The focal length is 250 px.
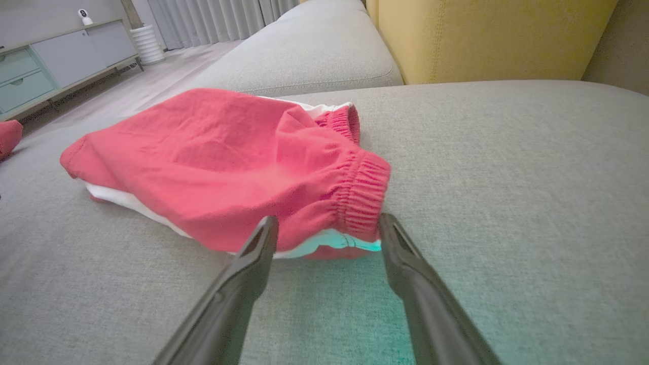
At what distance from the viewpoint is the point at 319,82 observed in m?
0.540

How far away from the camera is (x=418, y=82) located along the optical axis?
522 millimetres

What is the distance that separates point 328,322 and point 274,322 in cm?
2.9

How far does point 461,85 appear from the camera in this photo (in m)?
0.341

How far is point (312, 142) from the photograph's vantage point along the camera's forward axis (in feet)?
0.476

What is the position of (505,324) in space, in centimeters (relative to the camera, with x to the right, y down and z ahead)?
(8.7, 5.9, 11.8)

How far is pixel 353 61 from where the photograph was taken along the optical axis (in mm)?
566

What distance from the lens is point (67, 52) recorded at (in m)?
1.827

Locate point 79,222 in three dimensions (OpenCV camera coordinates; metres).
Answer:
(-0.210, 0.017, 0.206)

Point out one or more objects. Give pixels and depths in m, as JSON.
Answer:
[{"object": "sofa seat", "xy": [507, 203], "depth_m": 0.165}, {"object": "green glow", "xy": [355, 284], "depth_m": 0.140}, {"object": "cabinet", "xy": [50, 61], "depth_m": 1.713}, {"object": "red shorts", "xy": [228, 156], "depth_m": 0.172}, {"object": "yellow cushion", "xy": [481, 35], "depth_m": 0.406}]

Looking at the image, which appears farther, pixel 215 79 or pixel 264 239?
pixel 215 79

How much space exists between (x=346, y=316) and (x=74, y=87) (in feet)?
9.560

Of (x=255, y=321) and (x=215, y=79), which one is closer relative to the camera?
(x=255, y=321)

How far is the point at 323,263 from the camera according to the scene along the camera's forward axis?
151 mm

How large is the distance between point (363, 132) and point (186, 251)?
0.184m

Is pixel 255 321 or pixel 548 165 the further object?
pixel 548 165

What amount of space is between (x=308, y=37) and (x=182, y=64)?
2465 millimetres

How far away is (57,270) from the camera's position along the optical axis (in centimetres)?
17.4
